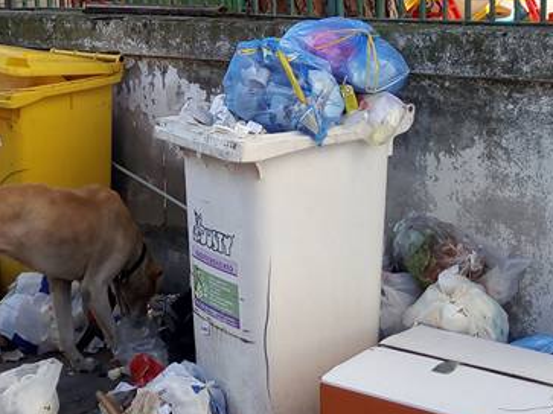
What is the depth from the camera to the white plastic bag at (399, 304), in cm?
469.1
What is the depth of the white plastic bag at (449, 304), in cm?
444.5
